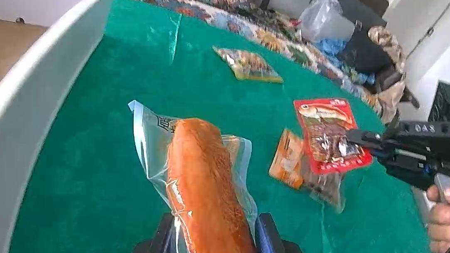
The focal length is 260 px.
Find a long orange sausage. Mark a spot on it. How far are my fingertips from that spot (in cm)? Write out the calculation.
Where the fingertips would meet: pixel (215, 220), depth ≈ 13.1 cm
Long orange sausage: pixel (209, 202), depth ≈ 10.5 cm
Forward = object depth - fingertip depth = 10.5 - 13.1 = -2.6 cm
Right of the fingertips ≈ -0.3 cm
Down from the fingertips ≈ -1.5 cm
Distance = √(forward² + right² + down²) = √((-2.6)² + (-0.3)² + (-1.5)²) = 3.0 cm
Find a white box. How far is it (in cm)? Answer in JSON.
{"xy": [5, 118], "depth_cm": 12.1}
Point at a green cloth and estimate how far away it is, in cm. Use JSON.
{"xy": [88, 160], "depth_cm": 23.1}
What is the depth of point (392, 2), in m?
1.35
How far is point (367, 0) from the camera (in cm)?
129.8
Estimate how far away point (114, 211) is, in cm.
21.4
